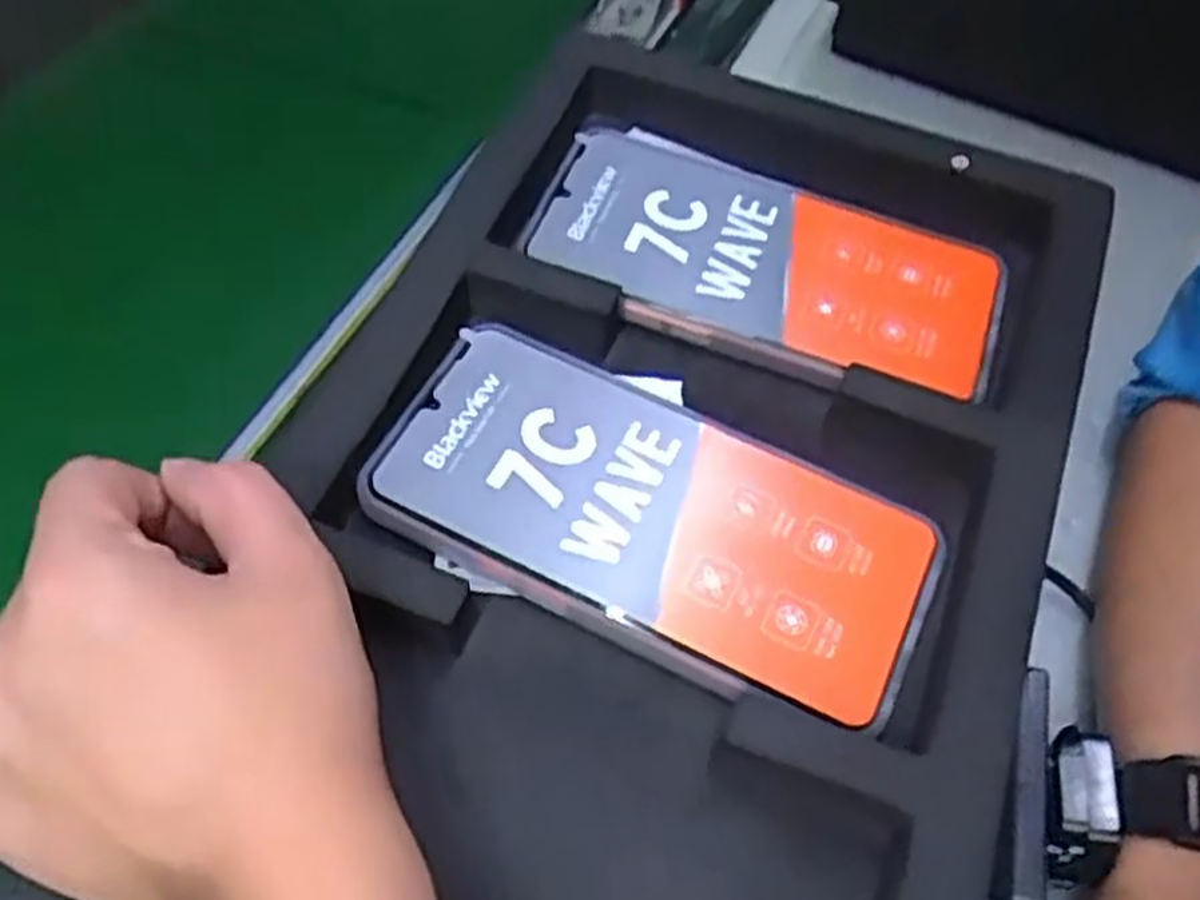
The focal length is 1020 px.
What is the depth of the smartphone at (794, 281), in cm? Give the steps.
Edge pixels: (548, 203), (988, 356)
Real size parallel to the image plane ≈ 16.5 cm
Apparent size = √((988 - 548)² + (356 - 203)²) = 466 px
Depth = focal length × real size / apparent size = 1020 × 16.5 / 466 = 36.1 cm
